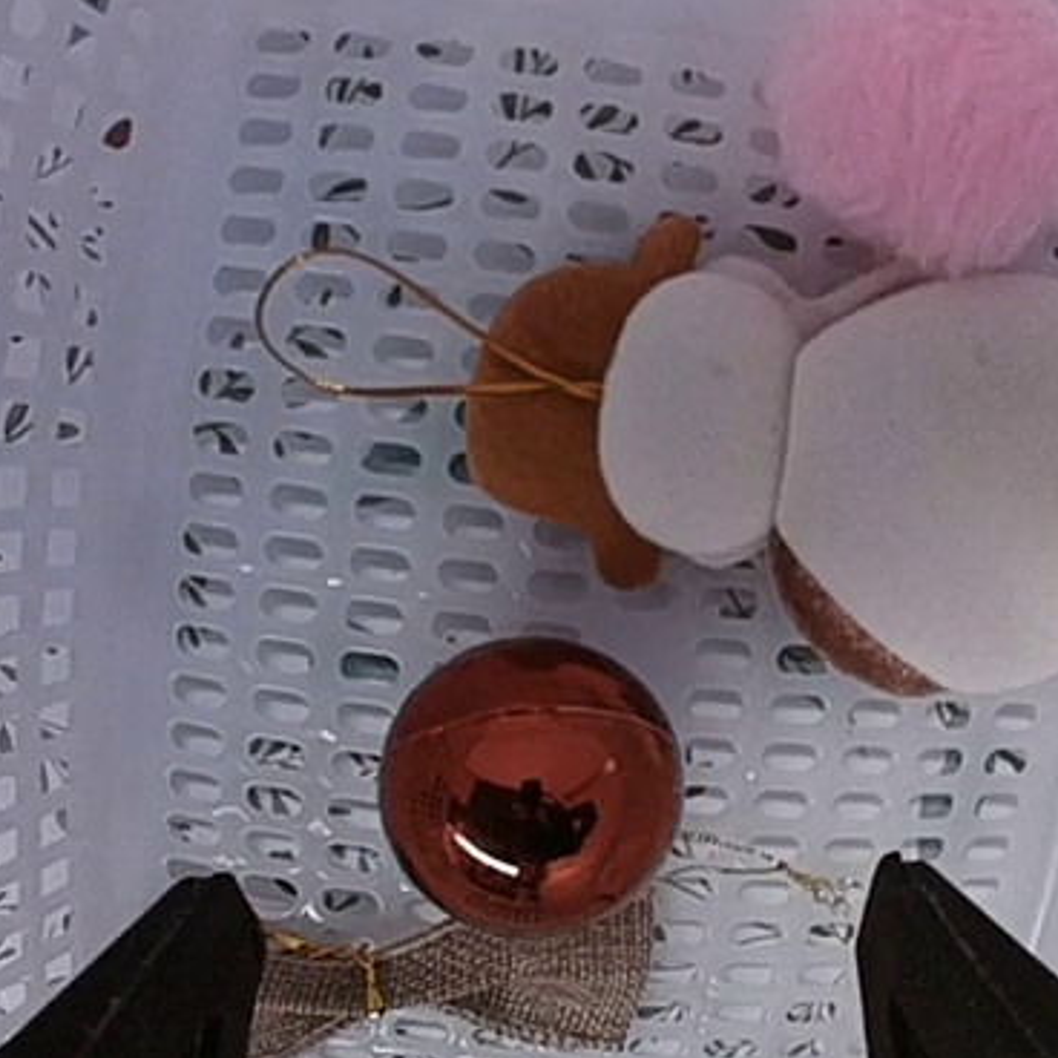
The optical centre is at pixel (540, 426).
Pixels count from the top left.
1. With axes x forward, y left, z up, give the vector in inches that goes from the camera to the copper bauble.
[5.4, 0.1, -1.9]
